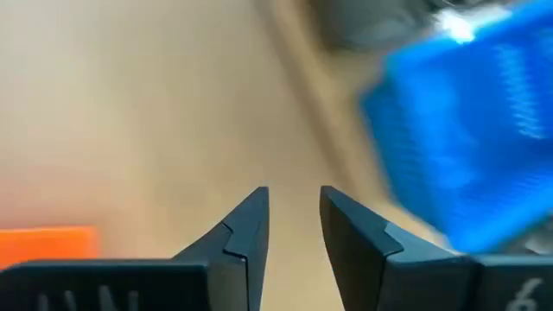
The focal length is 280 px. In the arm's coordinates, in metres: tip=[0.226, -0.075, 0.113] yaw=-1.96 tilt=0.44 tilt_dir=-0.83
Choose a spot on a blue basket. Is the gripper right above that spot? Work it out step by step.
Blue basket: pixel (458, 108)
Spot straight below the gripper: (258, 185)
Gap right in the image ~ 0.171 m
Gap up in the image ~ 0.066 m
Image right, in the arm's axes = (cos(yaw), sin(yaw)) = (cos(-1.96), sin(-1.96)) = (-0.379, -0.925)
Image up, in the arm's axes = (-sin(yaw), cos(yaw)) = (0.925, -0.379)
Move = gap right * image right + gap up * image up = 0.171 * (-0.379, -0.925) + 0.066 * (0.925, -0.379) = (-0.004, -0.183) m
Goal = tip + move = (0.226, -0.075) + (-0.004, -0.183) = (0.222, -0.258) m
Distance to move = sqrt((-0.004)**2 + (-0.183)**2) = 0.183 m
Lined up (within 0.02 m)? 0.183 >= 0.02, so no
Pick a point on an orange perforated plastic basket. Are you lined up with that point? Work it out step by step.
Orange perforated plastic basket: pixel (64, 242)
Spot straight below the gripper: (258, 185)
Gap right in the image ~ -0.138 m
Gap up in the image ~ -0.038 m
Image right, in the arm's axes = (cos(yaw), sin(yaw)) = (cos(-1.96), sin(-1.96)) = (-0.379, -0.925)
Image up, in the arm's axes = (-sin(yaw), cos(yaw)) = (0.925, -0.379)
Move = gap right * image right + gap up * image up = -0.138 * (-0.379, -0.925) + (-0.038) * (0.925, -0.379) = (0.017, 0.142) m
Goal = tip + move = (0.226, -0.075) + (0.017, 0.142) = (0.243, 0.067) m
Distance to move = sqrt(0.017**2 + 0.142**2) = 0.143 m
Lined up (within 0.02 m)? 0.143 >= 0.02, so no
